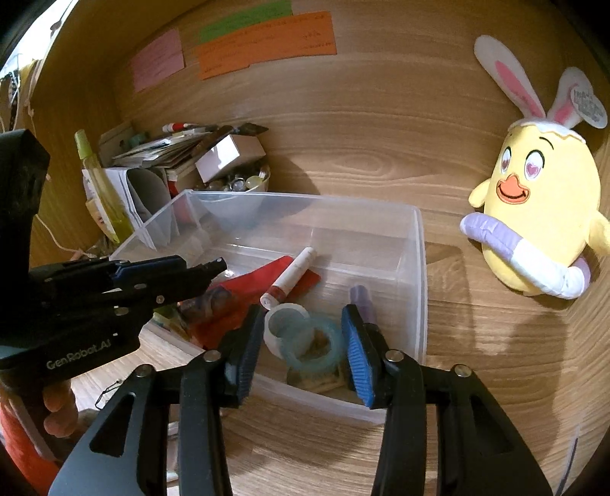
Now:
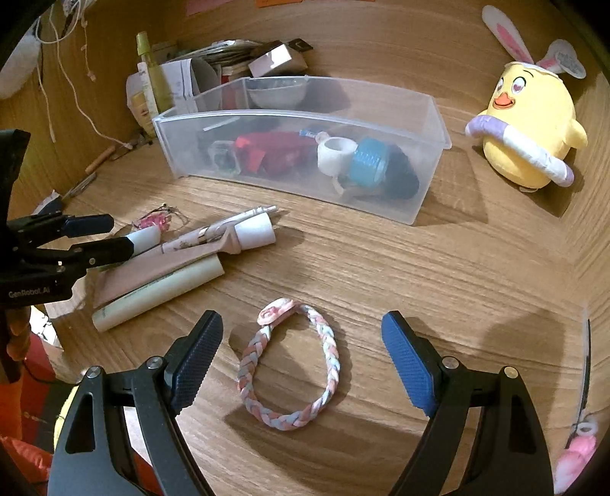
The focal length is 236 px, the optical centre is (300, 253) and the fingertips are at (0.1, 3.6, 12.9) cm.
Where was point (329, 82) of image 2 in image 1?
[285, 198]
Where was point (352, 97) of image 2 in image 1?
[316, 204]
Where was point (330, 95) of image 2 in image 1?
[290, 203]
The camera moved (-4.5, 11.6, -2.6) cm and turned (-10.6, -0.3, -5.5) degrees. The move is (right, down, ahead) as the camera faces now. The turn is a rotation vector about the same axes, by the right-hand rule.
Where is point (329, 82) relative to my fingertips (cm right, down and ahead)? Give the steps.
Match in image 1: (285, 198)
Lens distortion: too large to triangulate
Depth by eye ≈ 22.8 cm
Right of the camera ≈ 3.4 cm
Down from the camera ≈ -20.6 cm
From the fingertips = (right, down, depth) - fingertips = (3.4, -20.6, 22.8) - (0.1, 3.6, 12.9) = (3.3, -24.2, 9.9) cm
Between the fingers? no
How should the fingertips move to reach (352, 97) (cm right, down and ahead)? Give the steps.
Match in image 1: (316, 204)
Lens distortion: too large to triangulate
Depth by eye ≈ 23.4 cm
Right of the camera ≈ 6.3 cm
Down from the camera ≈ -18.8 cm
From the fingertips = (right, down, depth) - fingertips = (6.3, -18.8, 23.4) - (0.1, 3.6, 12.9) = (6.2, -22.4, 10.5) cm
Between the fingers? no
